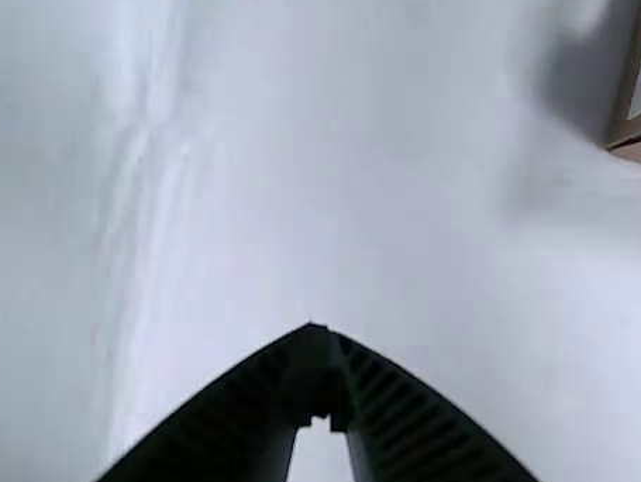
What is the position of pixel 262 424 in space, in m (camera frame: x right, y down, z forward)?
(-0.010, 0.030, 0.105)

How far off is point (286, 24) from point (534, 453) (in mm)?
226

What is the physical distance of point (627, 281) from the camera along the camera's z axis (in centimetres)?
28.4

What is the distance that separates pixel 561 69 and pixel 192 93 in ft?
0.562

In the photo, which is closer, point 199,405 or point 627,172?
point 199,405

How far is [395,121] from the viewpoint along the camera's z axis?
29.4 centimetres

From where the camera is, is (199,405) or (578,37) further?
(578,37)

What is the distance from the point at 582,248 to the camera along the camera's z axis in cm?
28.6

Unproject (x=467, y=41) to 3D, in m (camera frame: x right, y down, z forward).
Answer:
(0.068, -0.093, 0.295)

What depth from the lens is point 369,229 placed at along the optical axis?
0.953ft

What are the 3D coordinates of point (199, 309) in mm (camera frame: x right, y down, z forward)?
(-54, 31, 290)

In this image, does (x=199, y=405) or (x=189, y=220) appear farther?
(x=189, y=220)

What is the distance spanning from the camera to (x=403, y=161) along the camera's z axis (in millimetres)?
292

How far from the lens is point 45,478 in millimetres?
288

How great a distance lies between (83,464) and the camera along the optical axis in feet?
0.943

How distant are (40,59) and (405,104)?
0.167 meters

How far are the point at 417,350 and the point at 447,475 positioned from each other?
19.4 cm

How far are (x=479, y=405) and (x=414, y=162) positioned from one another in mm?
114

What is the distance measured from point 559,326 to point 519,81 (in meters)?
0.115

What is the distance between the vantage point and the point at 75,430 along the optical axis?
289 millimetres

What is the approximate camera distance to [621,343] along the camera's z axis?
282 mm
